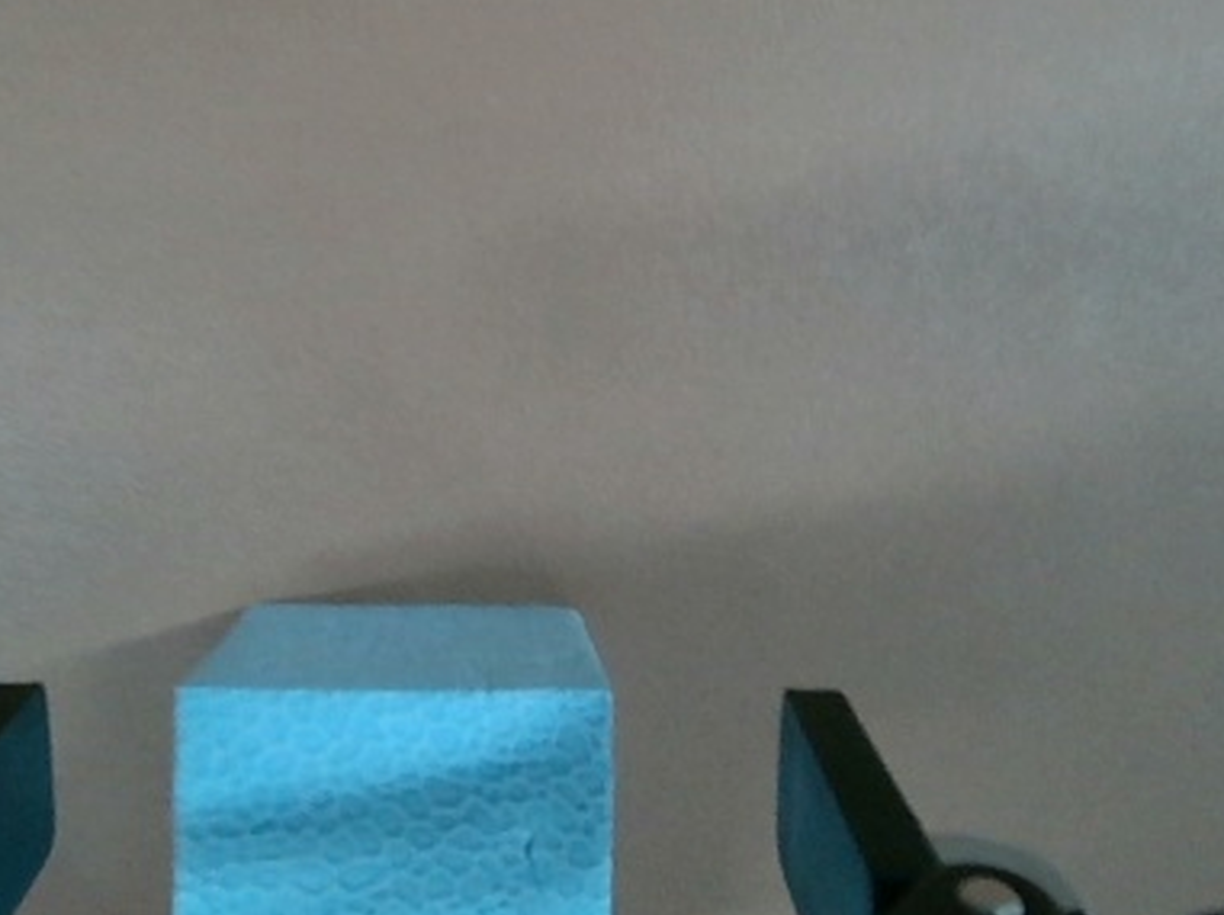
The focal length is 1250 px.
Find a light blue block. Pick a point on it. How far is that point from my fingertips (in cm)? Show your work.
Where the fingertips would meet: pixel (413, 760), depth ~ 16.4 cm
Light blue block: pixel (390, 817), depth ~ 16.6 cm
Ahead = object depth - fingertip depth = 16.6 - 16.4 = 0.2 cm
Right of the fingertips ~ -0.3 cm
Down from the fingertips ~ 0.8 cm
Total distance = sqrt(ahead**2 + right**2 + down**2) = sqrt(0.2**2 + (-0.3)**2 + 0.8**2) = 0.9 cm
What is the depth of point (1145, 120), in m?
0.237
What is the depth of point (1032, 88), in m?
0.237
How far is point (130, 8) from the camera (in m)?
0.233
